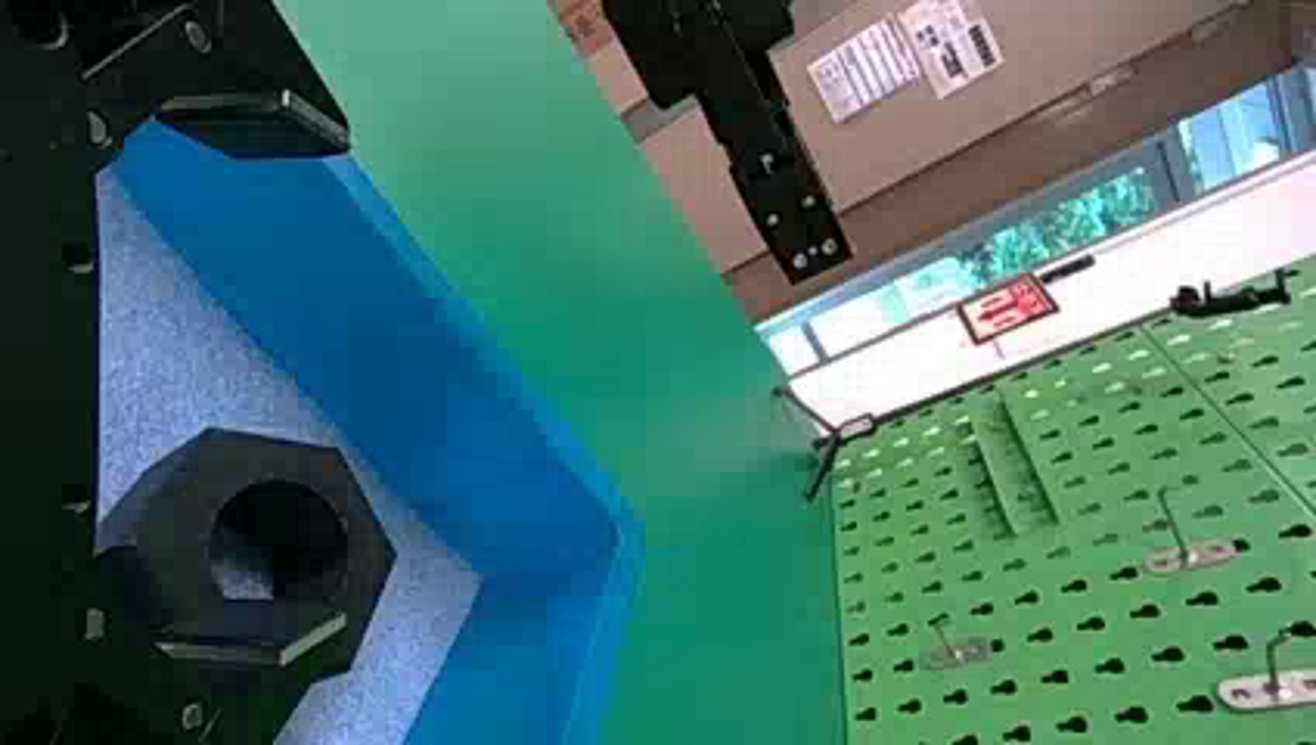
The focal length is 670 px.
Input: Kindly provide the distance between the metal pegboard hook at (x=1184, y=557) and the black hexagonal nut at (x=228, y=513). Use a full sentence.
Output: The 3D distance between the metal pegboard hook at (x=1184, y=557) and the black hexagonal nut at (x=228, y=513) comes to 83.0 cm.
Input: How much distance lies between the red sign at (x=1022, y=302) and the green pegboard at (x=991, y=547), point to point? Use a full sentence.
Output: Measured point to point, the red sign at (x=1022, y=302) and the green pegboard at (x=991, y=547) are 73.8 cm apart.
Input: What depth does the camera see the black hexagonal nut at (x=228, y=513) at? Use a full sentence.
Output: The distance from the camera to the black hexagonal nut at (x=228, y=513) is 26.2 cm.
